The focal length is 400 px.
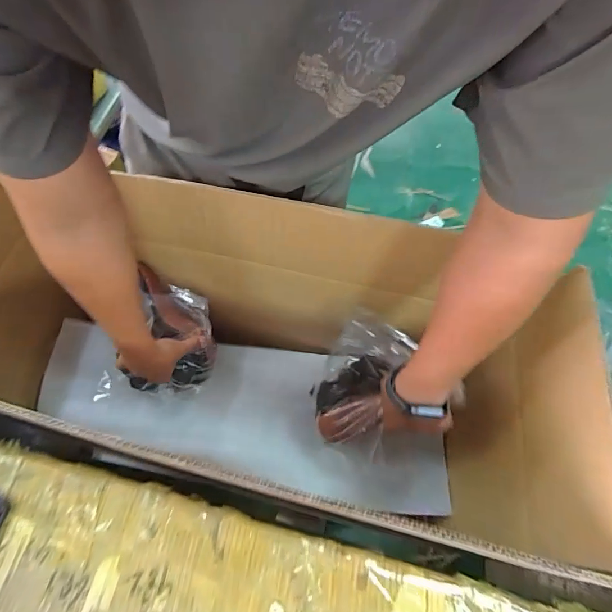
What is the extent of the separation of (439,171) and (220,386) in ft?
4.384

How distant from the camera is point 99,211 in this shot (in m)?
0.365

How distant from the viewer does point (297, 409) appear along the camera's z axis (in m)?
0.812

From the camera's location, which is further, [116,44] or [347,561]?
[347,561]

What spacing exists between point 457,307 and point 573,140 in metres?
0.180

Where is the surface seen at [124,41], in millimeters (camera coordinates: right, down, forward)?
(-120, -174, 230)

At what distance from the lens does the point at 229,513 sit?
0.465 m

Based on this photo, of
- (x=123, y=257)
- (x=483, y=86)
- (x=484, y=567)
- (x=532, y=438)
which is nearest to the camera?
(x=483, y=86)

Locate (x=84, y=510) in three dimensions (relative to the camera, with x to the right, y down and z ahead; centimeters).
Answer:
(-25.7, 23.0, 44.7)

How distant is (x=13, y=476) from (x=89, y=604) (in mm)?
164

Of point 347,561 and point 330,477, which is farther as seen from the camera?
point 330,477

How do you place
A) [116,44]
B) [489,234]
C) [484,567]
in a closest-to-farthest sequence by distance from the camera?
[116,44] < [489,234] < [484,567]

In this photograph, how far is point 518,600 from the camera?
0.466 m

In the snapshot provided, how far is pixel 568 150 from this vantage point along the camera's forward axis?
27.5cm

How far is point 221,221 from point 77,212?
24.5cm

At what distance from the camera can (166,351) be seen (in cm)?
59.6

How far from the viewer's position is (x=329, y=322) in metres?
0.809

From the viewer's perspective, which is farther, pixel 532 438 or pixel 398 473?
pixel 398 473

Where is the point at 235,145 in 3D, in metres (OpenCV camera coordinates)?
(-0.073, -0.161, 0.372)

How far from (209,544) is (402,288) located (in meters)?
0.404

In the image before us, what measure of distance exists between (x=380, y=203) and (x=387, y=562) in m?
1.481

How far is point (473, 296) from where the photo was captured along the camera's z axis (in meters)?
0.398

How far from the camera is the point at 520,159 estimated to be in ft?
0.929
